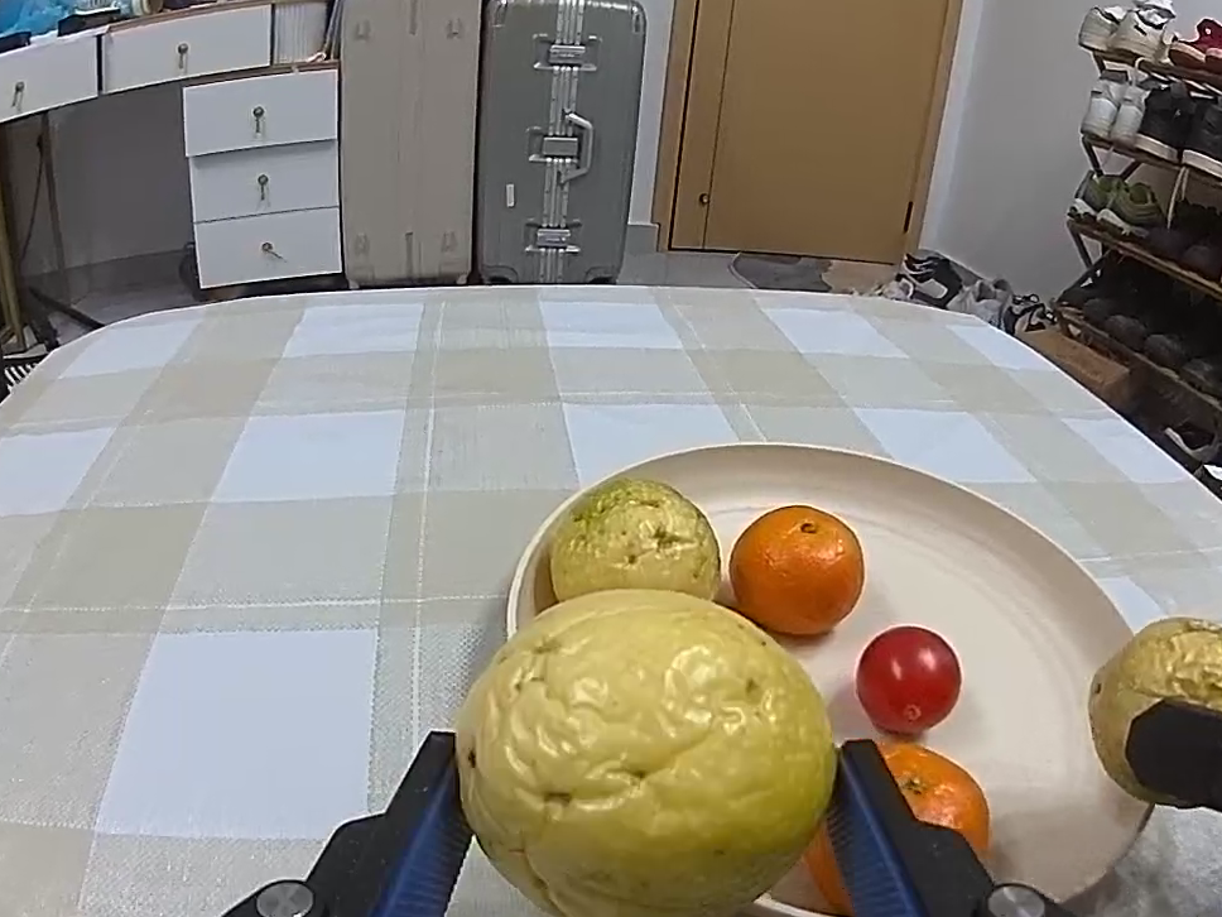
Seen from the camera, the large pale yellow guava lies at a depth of 9.4 centimetres.
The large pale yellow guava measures 5.2 centimetres across.
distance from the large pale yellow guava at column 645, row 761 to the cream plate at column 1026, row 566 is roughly 25.1 centimetres
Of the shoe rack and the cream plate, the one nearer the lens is the cream plate.
